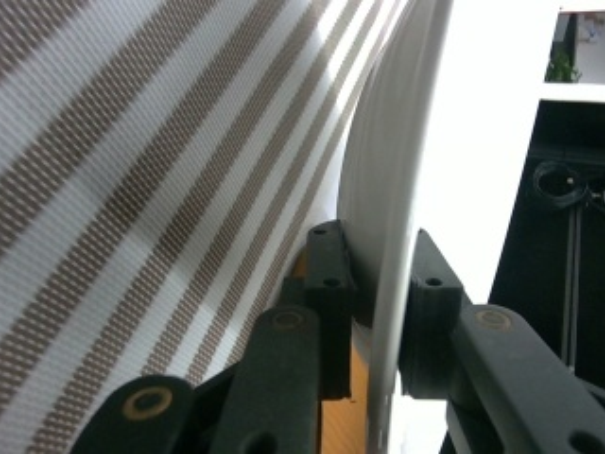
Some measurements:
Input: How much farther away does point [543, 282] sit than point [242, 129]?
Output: 116.1 cm.
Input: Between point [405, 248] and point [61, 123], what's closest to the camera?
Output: Point [405, 248].
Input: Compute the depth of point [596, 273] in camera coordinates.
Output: 125.6 cm.
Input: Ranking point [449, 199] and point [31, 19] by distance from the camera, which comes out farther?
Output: Point [449, 199].
